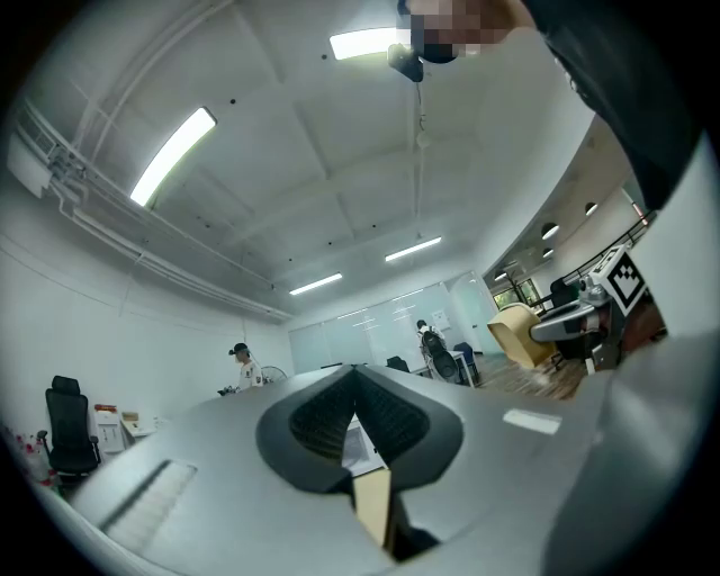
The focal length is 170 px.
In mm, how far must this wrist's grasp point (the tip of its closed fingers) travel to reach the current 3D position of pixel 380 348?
4236

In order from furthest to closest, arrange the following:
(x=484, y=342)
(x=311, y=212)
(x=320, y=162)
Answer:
(x=484, y=342) > (x=311, y=212) > (x=320, y=162)

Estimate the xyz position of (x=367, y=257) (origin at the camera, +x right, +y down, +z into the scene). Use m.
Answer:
(0.262, -0.778, 4.504)

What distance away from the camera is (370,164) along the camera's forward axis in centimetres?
242.9

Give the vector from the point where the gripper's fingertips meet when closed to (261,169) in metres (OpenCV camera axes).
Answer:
(-1.403, -1.755, 1.878)

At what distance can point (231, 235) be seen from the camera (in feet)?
8.994

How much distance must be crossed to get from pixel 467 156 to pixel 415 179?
1188mm

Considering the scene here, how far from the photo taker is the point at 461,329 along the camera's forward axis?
376.2 cm

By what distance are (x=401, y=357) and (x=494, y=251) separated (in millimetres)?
3324

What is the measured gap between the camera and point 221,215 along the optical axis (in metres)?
2.359

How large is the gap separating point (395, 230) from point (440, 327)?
2625 millimetres

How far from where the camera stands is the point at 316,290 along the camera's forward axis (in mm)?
4922

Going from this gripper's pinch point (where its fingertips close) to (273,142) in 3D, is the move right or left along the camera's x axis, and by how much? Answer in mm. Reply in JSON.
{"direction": "left", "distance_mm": 1119}

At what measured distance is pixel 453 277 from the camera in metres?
4.199

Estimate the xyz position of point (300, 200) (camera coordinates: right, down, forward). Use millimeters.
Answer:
(-946, -1428, 2590)

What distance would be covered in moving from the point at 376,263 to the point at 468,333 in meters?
3.325

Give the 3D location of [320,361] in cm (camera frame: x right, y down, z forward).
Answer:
(-99.0, 200.8, 421.0)

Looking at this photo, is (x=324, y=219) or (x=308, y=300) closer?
(x=324, y=219)

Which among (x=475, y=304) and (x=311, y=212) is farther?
(x=475, y=304)

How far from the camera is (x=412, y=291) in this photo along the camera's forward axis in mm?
4340

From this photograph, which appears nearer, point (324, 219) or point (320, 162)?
point (320, 162)

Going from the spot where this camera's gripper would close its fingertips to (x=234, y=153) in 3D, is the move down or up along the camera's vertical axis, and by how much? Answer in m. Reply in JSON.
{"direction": "up", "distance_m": 1.832}

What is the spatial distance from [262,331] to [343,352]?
2.139 metres

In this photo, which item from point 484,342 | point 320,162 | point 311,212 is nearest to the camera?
point 320,162

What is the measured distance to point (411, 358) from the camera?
3.805m

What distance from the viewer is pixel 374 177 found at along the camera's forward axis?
8.710 ft

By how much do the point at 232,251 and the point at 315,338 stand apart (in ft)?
9.777
